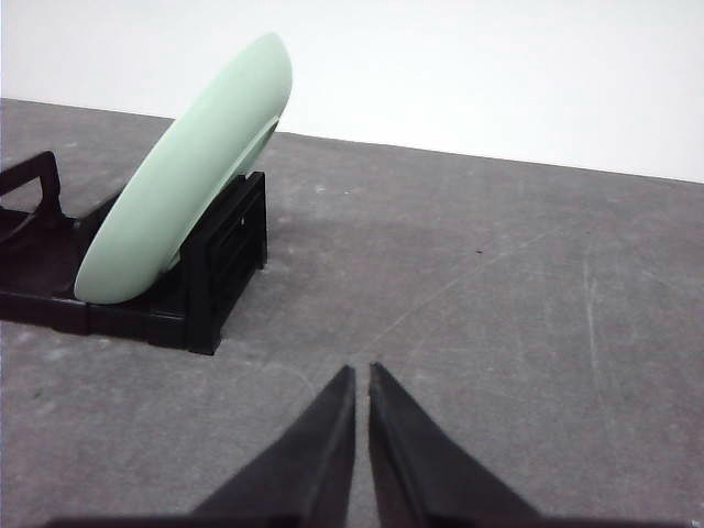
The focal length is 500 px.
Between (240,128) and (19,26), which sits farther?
(19,26)

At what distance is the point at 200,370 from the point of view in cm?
29.4

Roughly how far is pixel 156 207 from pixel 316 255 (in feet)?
0.658

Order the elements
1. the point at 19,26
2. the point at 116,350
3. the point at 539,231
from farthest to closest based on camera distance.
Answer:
the point at 19,26 > the point at 539,231 > the point at 116,350

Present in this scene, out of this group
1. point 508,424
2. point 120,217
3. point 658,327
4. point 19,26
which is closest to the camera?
point 120,217

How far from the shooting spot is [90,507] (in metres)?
0.217

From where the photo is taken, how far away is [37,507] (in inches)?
8.44

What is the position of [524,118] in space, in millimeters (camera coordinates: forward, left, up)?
(660, -215, 191)

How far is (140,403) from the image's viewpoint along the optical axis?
26.9 centimetres

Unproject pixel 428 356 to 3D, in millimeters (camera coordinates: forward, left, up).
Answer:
(321, -43, -61)

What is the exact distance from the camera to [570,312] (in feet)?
1.240

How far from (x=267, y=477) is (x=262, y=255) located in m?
0.329

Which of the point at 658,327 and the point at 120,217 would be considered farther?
the point at 658,327

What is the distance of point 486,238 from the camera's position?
0.476 meters

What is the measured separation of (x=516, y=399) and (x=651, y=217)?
1.214 feet

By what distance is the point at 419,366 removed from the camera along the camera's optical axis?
1.023 ft

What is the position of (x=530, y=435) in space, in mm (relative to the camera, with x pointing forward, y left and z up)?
(273, -92, -94)

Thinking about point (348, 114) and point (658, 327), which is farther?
point (348, 114)

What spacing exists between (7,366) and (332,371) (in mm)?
185

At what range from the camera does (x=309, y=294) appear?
0.371m

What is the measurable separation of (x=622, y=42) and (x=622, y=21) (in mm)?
24

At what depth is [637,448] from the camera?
0.271m

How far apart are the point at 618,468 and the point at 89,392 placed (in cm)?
28.4
